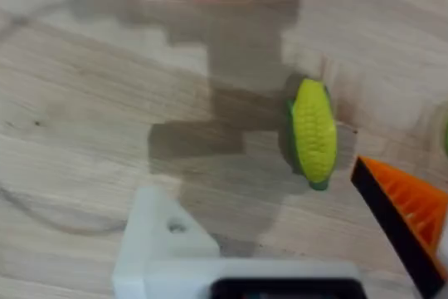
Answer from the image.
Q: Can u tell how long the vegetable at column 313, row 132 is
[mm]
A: 93 mm
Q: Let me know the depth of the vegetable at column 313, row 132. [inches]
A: 9.4 in
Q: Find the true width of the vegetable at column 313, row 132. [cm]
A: 3.4 cm
